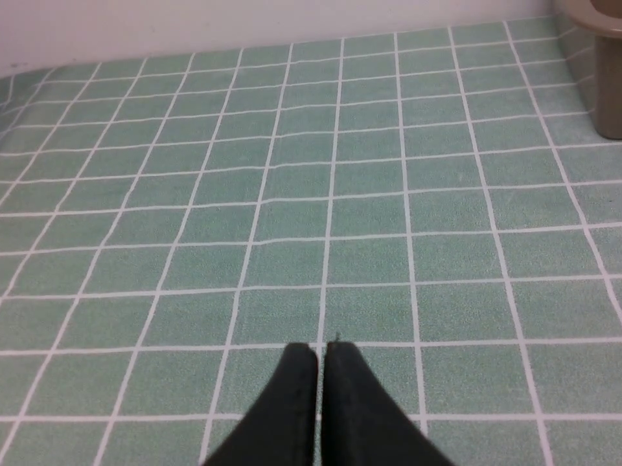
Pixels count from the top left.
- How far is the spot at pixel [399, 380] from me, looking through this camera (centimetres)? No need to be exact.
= 27
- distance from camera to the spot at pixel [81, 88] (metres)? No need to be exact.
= 0.54
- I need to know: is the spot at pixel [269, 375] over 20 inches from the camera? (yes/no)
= No
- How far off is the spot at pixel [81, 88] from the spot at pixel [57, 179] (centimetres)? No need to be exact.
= 14
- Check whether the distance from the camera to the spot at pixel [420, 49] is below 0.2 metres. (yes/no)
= No
